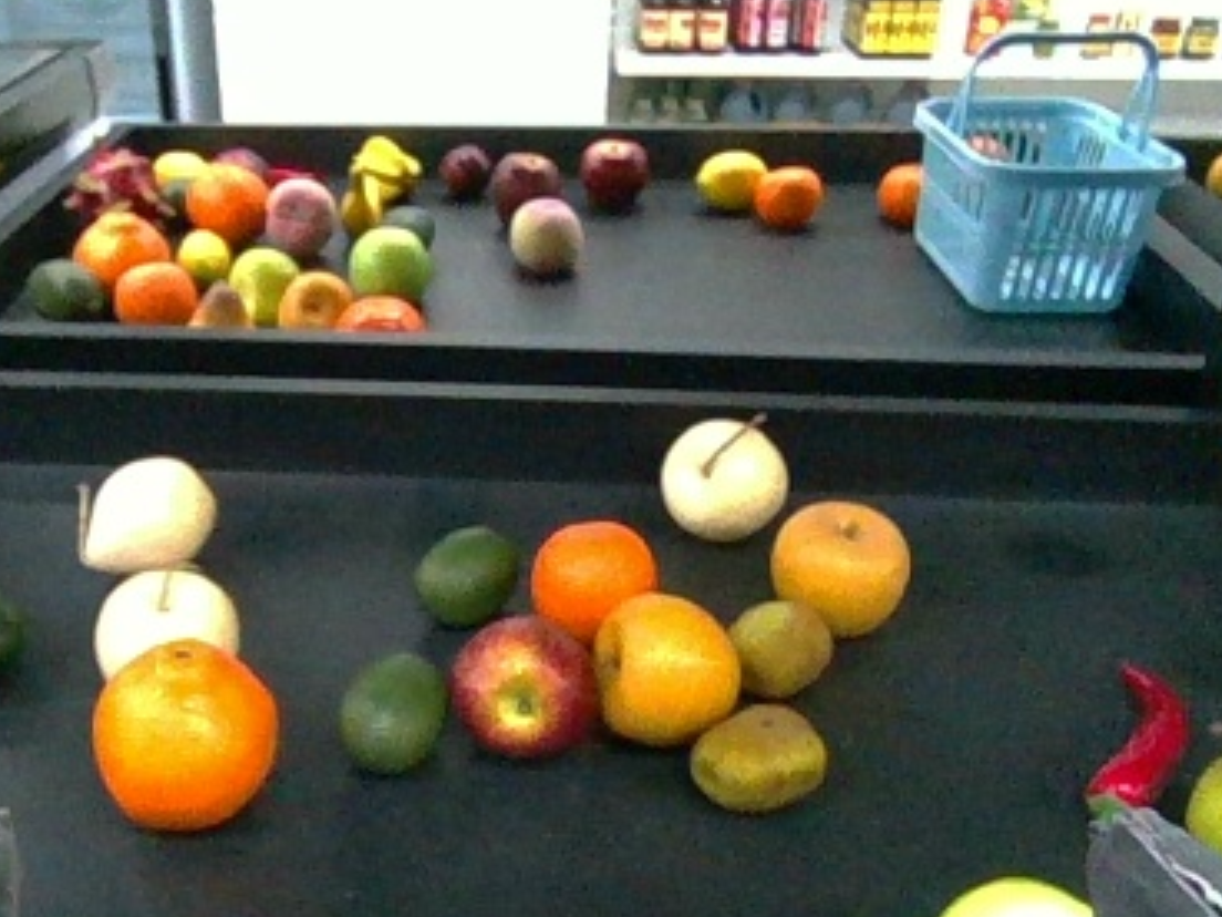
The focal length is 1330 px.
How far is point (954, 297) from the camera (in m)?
1.350
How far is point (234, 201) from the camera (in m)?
1.474
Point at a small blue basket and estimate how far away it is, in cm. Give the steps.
Position in the image: (1037, 227)
Edges: (924, 174), (1183, 174)
Span in pixels = 1183 - 924 = 259 px
Actual span ≈ 25.1 cm
Depth = focal length · actual span / span in pixels = 1330 · 25.1 / 259 = 128.9 cm
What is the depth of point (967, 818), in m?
0.697
